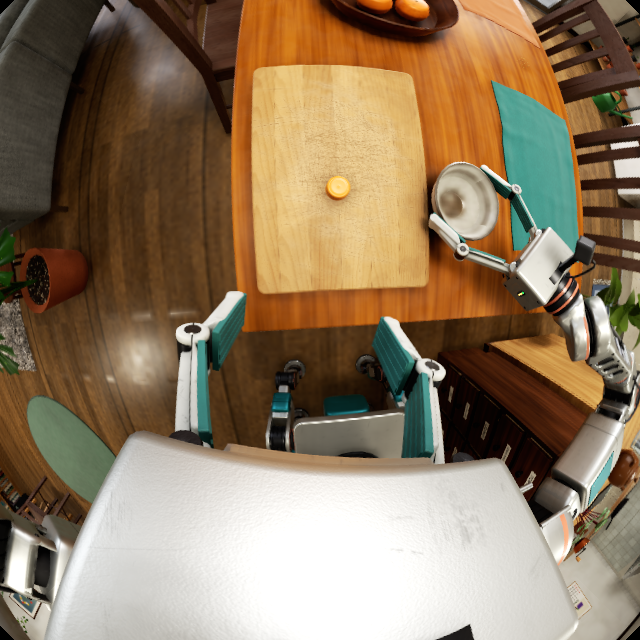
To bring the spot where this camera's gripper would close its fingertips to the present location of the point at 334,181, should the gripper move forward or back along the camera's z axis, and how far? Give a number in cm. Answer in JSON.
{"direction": "forward", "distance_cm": 13.8}

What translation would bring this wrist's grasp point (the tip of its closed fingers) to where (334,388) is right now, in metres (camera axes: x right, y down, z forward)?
(0.073, 0.317, 1.055)

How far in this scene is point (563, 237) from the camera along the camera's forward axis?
386 mm

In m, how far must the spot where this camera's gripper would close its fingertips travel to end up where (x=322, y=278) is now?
0.199

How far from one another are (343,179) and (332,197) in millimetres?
28

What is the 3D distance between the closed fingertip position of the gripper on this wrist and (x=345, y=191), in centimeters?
22.6

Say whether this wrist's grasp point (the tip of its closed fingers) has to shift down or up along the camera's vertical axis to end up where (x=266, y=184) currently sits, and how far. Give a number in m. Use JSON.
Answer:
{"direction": "up", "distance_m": 0.188}

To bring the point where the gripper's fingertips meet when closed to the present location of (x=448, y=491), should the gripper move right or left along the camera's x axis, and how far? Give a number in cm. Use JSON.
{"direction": "right", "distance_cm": 3.3}

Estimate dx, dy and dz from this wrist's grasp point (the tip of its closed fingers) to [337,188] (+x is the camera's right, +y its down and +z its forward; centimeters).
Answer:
(2.7, -17.5, 14.1)

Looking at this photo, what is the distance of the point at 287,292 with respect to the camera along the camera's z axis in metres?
0.363

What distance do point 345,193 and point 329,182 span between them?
0.082ft

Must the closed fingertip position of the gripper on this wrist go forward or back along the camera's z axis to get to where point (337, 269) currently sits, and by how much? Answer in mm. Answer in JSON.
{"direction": "forward", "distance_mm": 186}

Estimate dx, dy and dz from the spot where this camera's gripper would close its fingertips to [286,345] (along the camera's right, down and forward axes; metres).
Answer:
(-0.141, 0.105, 0.983)

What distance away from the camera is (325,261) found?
1.164 ft

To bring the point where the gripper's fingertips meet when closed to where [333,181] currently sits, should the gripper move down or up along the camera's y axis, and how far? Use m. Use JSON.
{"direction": "up", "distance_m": 0.184}

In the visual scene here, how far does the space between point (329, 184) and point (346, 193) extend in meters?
0.025

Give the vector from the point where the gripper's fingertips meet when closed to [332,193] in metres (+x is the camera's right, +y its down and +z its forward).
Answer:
(0.021, -0.168, 0.142)

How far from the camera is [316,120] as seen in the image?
30.0cm

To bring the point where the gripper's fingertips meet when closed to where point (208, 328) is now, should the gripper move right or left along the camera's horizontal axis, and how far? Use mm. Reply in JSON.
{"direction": "left", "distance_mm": 50}

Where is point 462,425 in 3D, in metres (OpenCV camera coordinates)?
(0.580, 0.429, 0.920)
